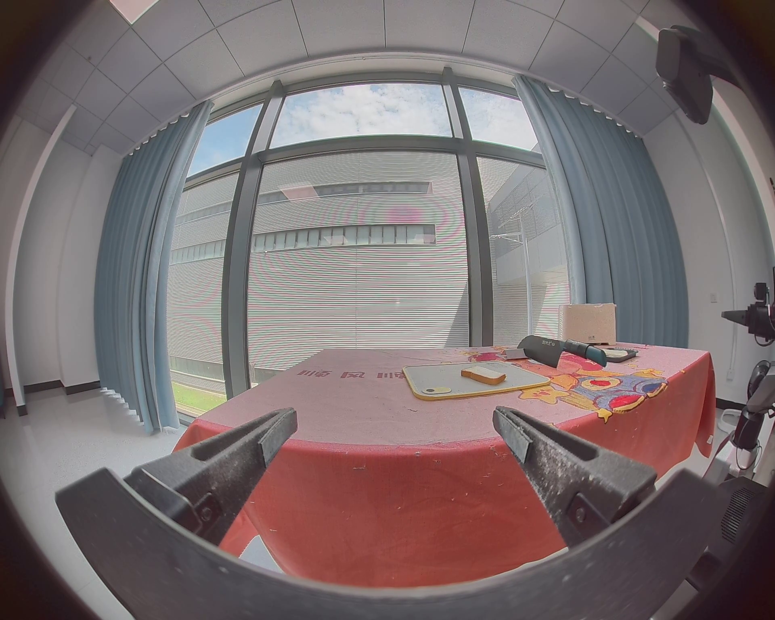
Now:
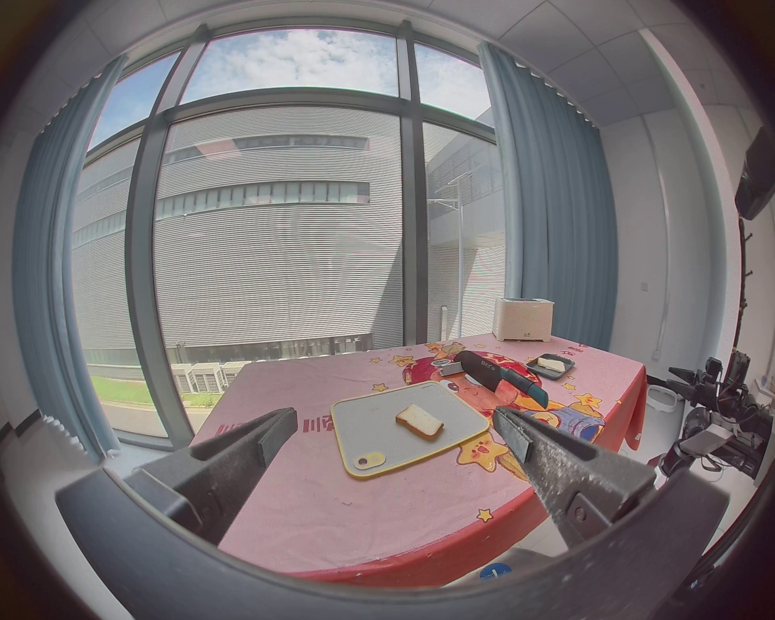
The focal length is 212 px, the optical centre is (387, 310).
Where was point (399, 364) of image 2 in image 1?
[465, 354]
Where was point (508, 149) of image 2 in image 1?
[556, 171]
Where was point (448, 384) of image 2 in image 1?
[511, 363]
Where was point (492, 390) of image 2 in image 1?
[553, 366]
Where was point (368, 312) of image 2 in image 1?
[436, 327]
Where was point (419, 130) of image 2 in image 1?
[474, 166]
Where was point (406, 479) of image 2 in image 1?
[470, 402]
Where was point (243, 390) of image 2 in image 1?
[324, 359]
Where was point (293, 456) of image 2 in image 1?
[367, 386]
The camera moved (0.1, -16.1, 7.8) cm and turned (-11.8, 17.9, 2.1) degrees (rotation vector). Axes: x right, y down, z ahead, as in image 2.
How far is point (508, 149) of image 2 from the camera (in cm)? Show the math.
Match in image 1: (556, 171)
Lens distortion: too large to triangulate
Estimated depth ≈ 95.3 cm
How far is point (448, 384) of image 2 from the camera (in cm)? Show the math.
Match in image 1: (511, 363)
Lens distortion: too large to triangulate
Estimated depth ≈ 48.2 cm
